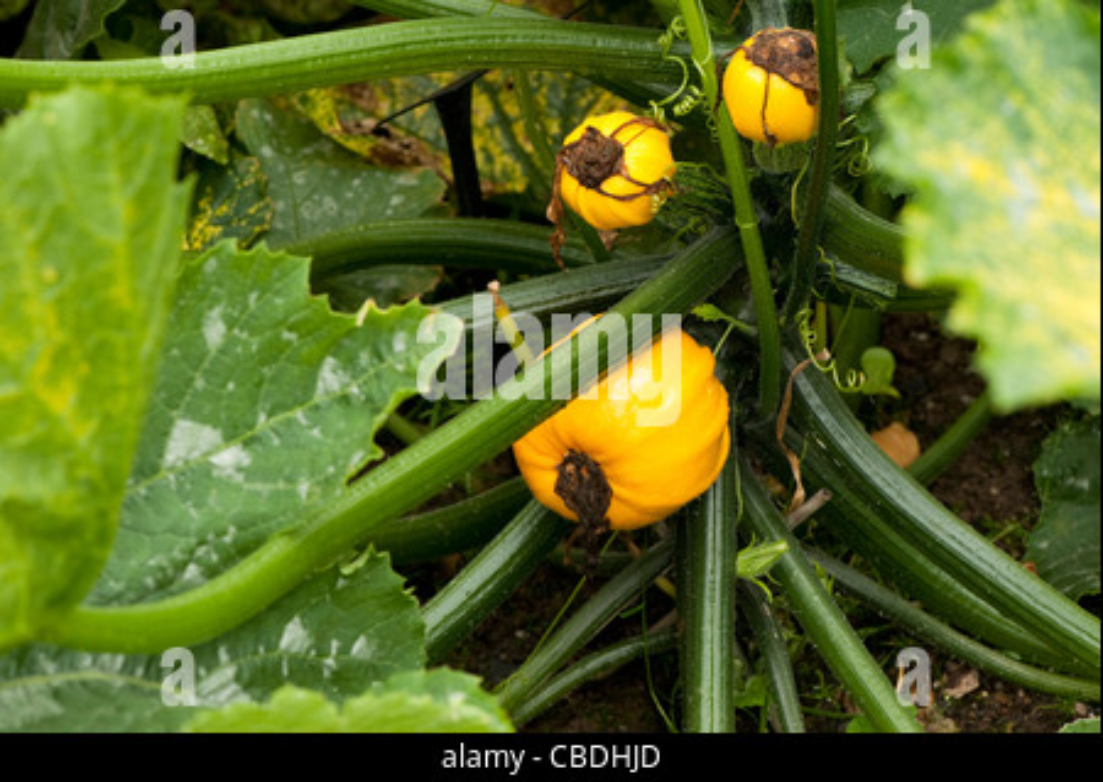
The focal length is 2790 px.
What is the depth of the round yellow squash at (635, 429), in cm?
116.1
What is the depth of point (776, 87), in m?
1.12
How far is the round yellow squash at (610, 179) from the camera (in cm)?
116.5
